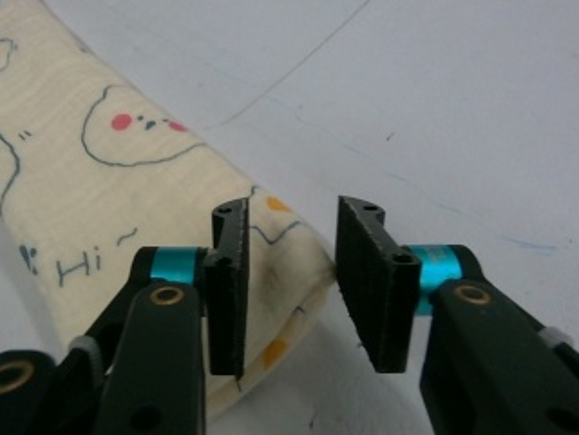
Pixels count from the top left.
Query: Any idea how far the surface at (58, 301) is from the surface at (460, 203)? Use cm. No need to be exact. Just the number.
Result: 13
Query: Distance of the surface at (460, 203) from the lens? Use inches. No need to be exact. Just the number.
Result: 5
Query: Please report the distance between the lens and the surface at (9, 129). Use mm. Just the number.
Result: 145
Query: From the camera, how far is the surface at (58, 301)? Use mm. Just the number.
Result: 106
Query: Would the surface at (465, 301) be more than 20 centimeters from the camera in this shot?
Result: nope
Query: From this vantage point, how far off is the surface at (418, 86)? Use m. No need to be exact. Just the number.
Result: 0.16
